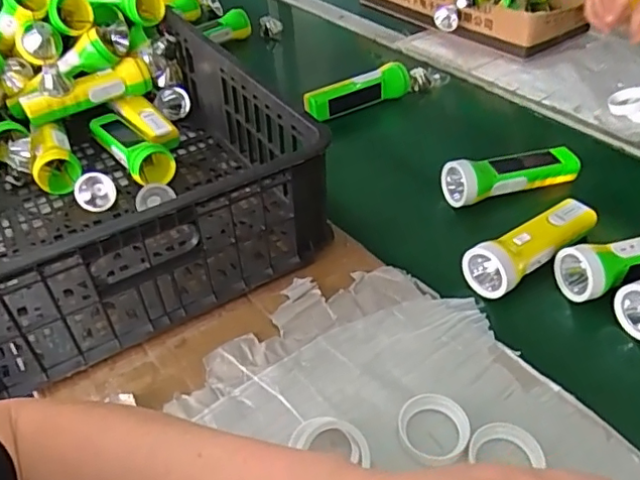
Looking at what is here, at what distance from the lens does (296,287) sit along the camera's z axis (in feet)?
1.81

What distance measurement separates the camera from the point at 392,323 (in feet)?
1.70

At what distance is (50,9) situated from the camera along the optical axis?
1.970 ft

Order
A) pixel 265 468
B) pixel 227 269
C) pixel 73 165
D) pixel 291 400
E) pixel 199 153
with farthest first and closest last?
pixel 199 153
pixel 73 165
pixel 227 269
pixel 291 400
pixel 265 468

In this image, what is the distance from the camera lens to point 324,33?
104.0 centimetres

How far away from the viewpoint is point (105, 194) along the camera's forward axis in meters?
0.64

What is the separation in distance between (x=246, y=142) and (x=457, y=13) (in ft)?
1.29

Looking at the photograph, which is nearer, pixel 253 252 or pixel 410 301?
pixel 410 301

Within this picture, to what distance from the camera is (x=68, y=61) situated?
65.3cm

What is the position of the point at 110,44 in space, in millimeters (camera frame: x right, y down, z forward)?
(-245, -228, 664)

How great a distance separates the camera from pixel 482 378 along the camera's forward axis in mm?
469

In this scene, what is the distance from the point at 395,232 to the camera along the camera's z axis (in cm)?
67.1

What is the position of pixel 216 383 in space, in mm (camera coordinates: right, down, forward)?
(-87, 121, 479)

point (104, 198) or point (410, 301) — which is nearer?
point (410, 301)

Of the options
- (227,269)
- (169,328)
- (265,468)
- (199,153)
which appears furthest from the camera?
(199,153)

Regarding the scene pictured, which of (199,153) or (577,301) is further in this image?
(199,153)

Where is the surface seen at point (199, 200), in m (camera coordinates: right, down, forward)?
(-0.096, -0.032, 0.451)

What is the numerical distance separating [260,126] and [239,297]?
0.633 ft

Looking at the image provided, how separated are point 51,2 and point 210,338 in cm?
38.9

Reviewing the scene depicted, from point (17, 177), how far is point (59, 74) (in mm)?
127

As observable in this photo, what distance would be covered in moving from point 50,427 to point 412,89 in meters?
0.65

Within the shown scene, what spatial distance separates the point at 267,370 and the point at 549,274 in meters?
0.28

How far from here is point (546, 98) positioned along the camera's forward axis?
75.6 cm
